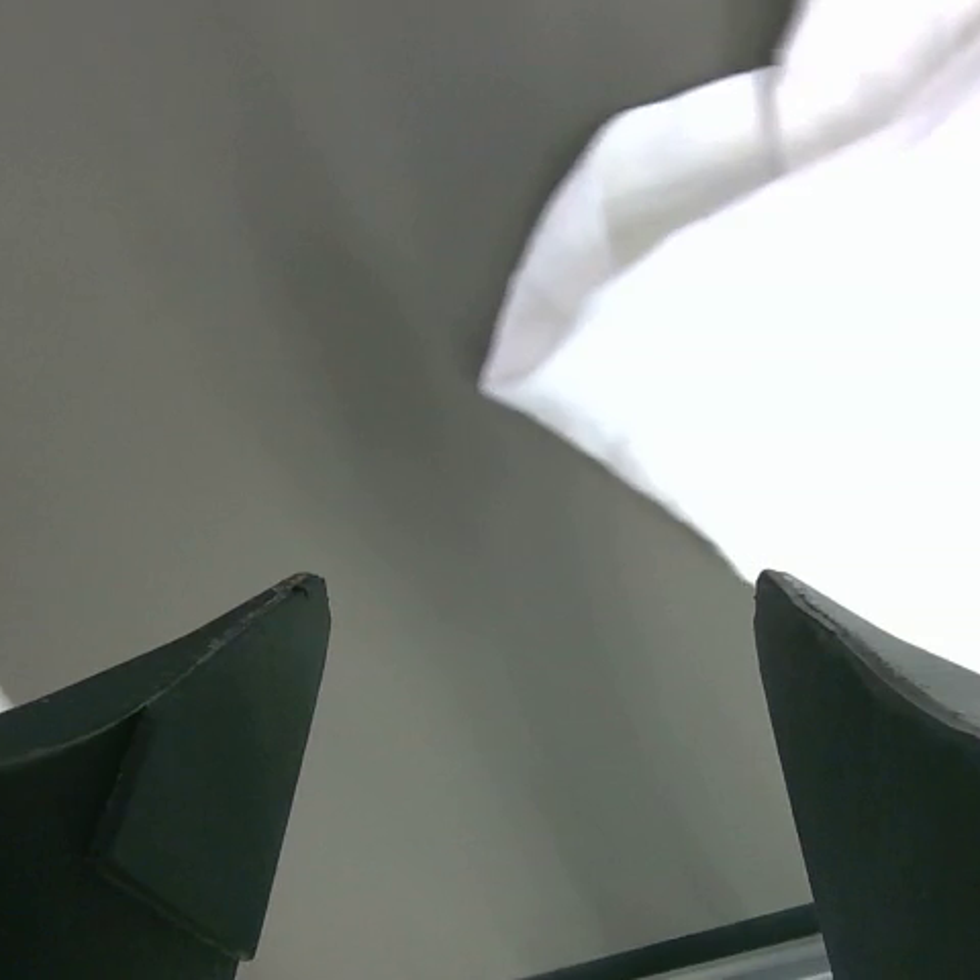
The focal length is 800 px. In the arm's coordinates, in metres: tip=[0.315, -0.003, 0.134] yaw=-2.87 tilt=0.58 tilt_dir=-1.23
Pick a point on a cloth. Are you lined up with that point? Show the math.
Cloth: pixel (883, 372)
Spot straight below the gripper: (560, 445)
Error right in the image ≈ 0.101 m
Error up in the image ≈ 0.024 m
Image right, in the arm's axes = (cos(yaw), sin(yaw)) = (cos(-2.87), sin(-2.87)) = (-0.963, -0.268)
Image up, in the arm's axes = (-sin(yaw), cos(yaw)) = (0.268, -0.963)
Move = error right × image right + error up × image up = 0.101 × (-0.963, -0.268) + 0.024 × (0.268, -0.963) = (-0.091, -0.050) m
Goal = tip + move = (0.315, -0.003) + (-0.091, -0.050) = (0.224, -0.053) m
Distance to move = √((-0.091)² + (-0.050)²) = 0.104 m
Lined up (within 0.02 m)? 0.104 ≥ 0.02, so no
